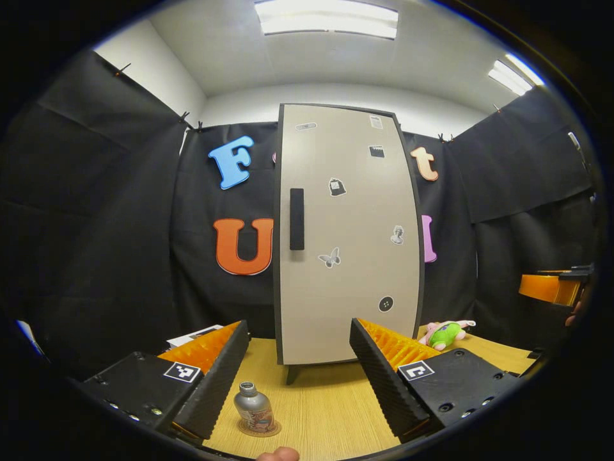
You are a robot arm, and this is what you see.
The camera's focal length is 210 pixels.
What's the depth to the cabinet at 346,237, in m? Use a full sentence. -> Relative to the camera, the cabinet at 346,237 sits at a depth of 0.471 m.
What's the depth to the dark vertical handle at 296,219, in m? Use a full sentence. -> Relative to the camera, the dark vertical handle at 296,219 sits at a depth of 0.454 m.
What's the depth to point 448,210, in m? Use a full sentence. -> Relative to the camera, point 448,210 sits at a depth of 0.962 m.
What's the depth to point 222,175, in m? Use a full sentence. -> Relative to the camera, point 222,175 sits at a depth of 0.997 m.
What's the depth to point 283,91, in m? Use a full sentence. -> Relative to the camera, point 283,91 sits at a depth of 1.560 m.
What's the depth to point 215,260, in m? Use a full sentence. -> Relative to the camera, point 215,260 sits at a depth of 0.890 m.
